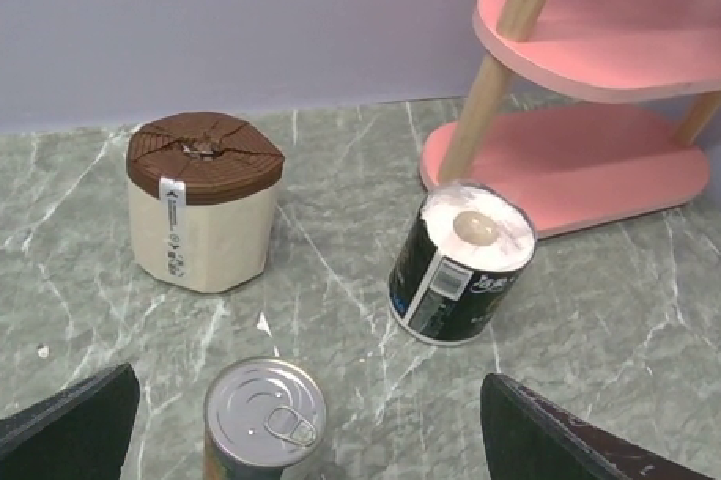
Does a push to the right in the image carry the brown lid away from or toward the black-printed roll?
toward

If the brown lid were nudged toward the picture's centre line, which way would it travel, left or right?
right

